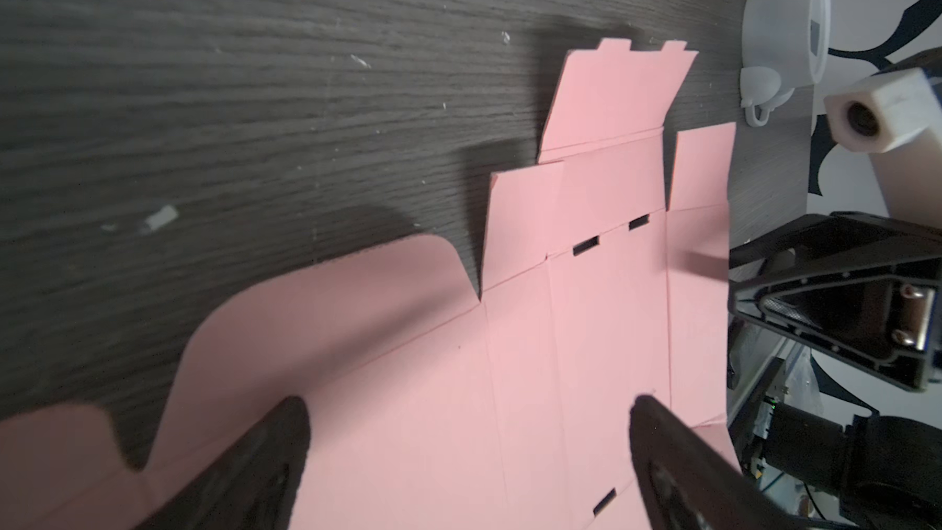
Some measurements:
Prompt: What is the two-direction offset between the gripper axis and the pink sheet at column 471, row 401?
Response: right: 0.4 cm, then down: 3.1 cm

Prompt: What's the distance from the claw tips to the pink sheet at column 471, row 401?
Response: 4.3 cm

